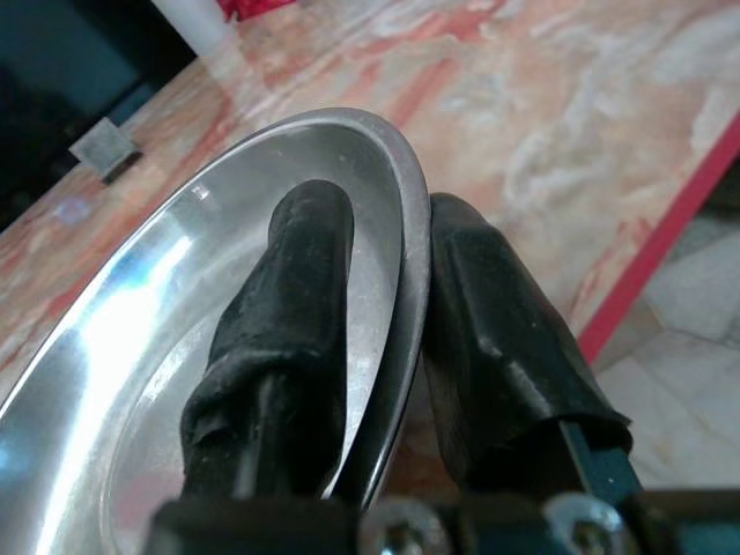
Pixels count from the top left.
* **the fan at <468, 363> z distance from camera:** fan not found
* **further back: the surface at <267, 94> or the plate at <140, 324>:** the surface at <267, 94>
